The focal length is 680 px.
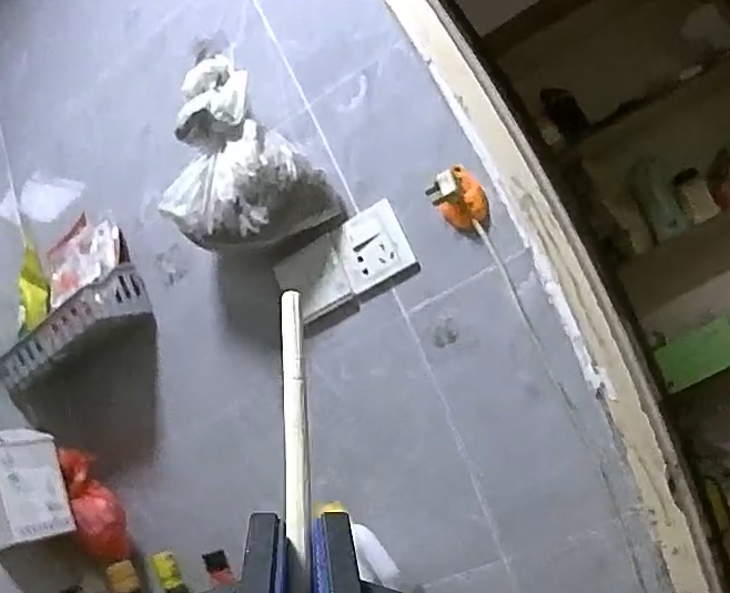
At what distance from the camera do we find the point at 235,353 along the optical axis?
875mm

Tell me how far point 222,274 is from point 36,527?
423mm

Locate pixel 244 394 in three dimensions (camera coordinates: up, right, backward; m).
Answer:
(-0.125, -0.154, -0.864)

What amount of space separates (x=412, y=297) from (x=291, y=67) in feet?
1.154

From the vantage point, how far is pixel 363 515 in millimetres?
776

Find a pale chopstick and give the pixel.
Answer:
[293, 413]

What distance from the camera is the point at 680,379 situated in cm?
166.4

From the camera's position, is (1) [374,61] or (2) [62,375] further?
(2) [62,375]

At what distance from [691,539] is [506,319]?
1.021ft

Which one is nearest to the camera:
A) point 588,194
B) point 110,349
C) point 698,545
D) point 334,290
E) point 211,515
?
point 698,545

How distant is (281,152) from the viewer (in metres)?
0.783

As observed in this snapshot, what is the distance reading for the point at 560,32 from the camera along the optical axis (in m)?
2.011

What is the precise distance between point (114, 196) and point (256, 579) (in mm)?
997

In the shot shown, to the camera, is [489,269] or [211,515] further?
[211,515]

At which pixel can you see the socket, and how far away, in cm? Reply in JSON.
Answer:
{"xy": [379, 249], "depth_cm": 78.8}

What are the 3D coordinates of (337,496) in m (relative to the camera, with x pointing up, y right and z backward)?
(-0.238, -0.030, -0.793)

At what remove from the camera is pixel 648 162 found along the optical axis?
1.881 metres

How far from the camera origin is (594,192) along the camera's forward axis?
1.913 m

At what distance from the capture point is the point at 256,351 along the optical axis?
858 mm
